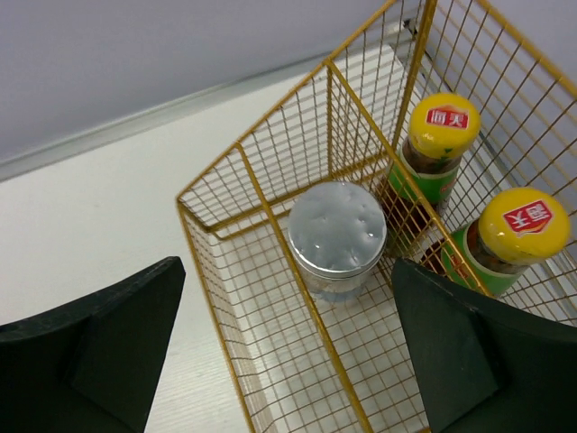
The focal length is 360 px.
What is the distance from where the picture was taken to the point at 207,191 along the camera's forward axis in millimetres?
435

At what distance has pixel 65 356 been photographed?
2.91 inches

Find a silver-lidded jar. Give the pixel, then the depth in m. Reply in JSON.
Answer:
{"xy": [336, 236], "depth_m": 0.199}

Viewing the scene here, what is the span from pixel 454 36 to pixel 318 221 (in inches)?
14.92

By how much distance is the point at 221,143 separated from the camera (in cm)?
46.1

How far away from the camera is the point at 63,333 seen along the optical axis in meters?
0.07

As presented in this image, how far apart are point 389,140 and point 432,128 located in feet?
0.79

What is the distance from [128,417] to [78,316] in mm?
38

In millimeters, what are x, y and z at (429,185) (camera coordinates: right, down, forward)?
(83, -17, 203)

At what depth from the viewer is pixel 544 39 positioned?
1.074ft

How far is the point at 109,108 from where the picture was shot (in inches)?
19.54

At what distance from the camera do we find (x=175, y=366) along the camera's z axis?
1.187 feet

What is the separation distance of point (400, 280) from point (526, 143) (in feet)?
1.14

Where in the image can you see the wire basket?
[252,132]

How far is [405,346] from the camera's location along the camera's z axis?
13.30 inches

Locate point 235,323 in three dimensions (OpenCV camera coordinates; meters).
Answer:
(-0.052, 0.113, 0.371)

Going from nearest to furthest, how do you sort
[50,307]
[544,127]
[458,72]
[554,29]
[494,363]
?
1. [494,363]
2. [554,29]
3. [544,127]
4. [50,307]
5. [458,72]

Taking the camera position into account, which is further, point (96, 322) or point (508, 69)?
point (508, 69)

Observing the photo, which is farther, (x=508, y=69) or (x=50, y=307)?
(x=50, y=307)
